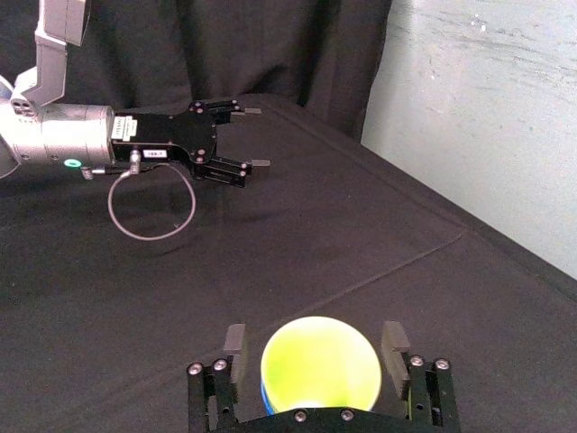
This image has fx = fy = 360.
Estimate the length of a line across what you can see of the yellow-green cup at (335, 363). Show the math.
Real size ≈ 6.4 cm
Endpoints: (261, 365), (379, 362)
Size in the image = sqrt((379 - 261)^2 + (365 - 362)^2) = 118 px
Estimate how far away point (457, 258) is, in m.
0.41
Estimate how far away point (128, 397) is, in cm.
26.6
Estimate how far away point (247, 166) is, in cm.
34.8
